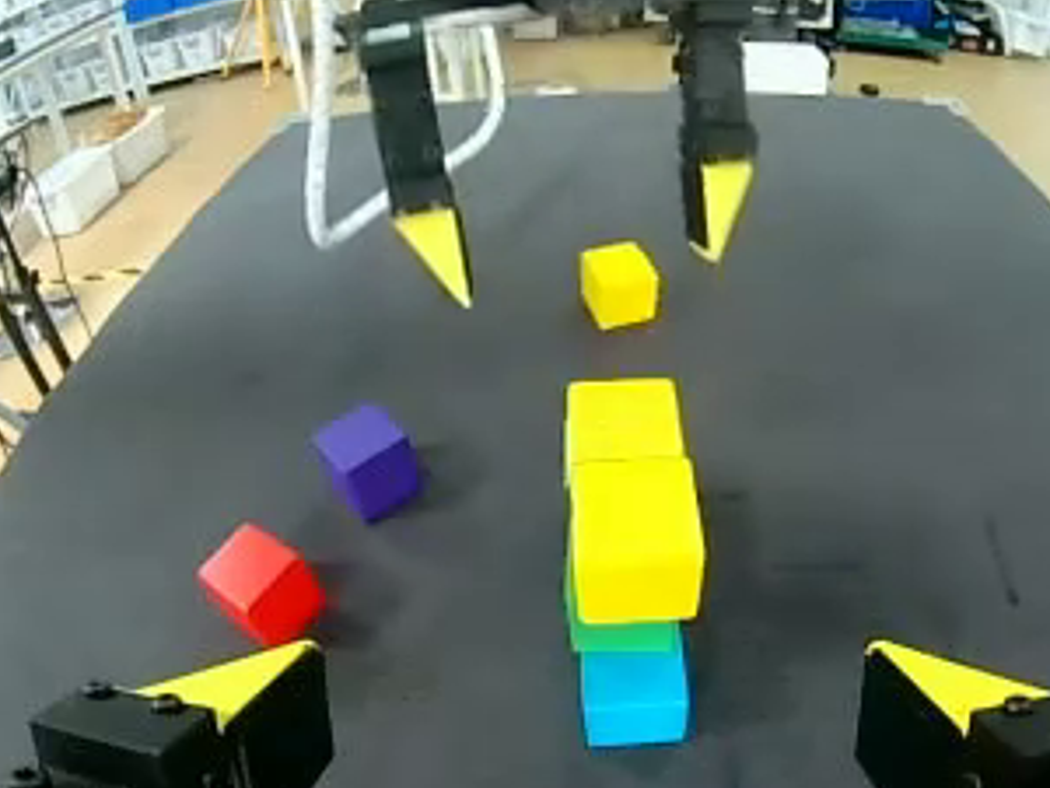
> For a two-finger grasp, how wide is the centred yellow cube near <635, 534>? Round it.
I'd put it at 3 centimetres.
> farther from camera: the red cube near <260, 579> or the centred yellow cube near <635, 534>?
Looks like the red cube.
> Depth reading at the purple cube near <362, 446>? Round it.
About 28 centimetres.
